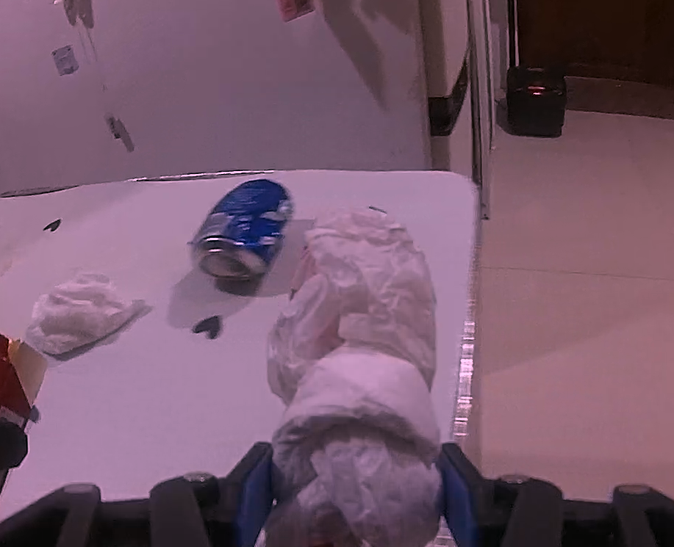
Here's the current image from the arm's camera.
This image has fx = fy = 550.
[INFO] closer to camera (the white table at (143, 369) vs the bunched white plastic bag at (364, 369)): the bunched white plastic bag
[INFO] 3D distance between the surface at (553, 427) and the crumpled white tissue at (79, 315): 104 centimeters
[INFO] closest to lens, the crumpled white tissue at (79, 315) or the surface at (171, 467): the surface at (171, 467)
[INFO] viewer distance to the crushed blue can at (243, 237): 45 centimeters
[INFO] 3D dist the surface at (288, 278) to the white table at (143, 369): 15 centimeters
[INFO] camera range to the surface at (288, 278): 48 centimeters
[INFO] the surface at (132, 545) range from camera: 9 centimeters
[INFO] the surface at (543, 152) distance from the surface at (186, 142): 160 centimeters
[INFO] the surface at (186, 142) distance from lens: 99 centimeters
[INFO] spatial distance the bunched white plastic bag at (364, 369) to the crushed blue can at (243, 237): 34 centimeters
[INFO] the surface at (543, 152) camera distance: 209 centimeters
